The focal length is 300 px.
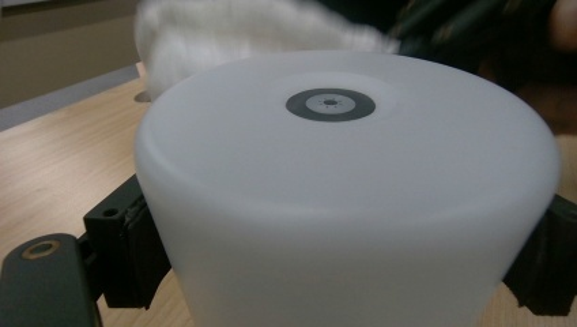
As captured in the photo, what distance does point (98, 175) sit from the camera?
28.9 centimetres

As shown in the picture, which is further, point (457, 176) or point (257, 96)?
point (257, 96)

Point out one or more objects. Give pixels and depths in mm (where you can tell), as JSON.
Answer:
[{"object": "white cup", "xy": [347, 198], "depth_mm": 44}, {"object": "cloth", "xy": [232, 34]}]

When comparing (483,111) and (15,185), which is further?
(15,185)

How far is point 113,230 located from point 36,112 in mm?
1622

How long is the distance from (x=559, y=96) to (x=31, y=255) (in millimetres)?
216

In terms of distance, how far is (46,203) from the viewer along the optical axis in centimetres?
25.9

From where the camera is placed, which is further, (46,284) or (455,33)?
(455,33)

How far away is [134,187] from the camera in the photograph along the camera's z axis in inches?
3.05

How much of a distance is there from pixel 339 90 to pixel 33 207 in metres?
0.303

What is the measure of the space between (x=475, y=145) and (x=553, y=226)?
26 millimetres

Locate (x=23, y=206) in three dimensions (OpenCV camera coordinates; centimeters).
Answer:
(-23.2, 3.7, 25.7)

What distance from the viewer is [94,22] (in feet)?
4.344

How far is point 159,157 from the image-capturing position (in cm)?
5.3

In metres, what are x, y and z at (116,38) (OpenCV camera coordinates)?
(-0.842, -0.610, 1.432)

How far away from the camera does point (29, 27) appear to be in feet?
3.782

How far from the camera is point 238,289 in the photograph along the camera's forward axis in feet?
0.161

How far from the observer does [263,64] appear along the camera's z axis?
83 mm
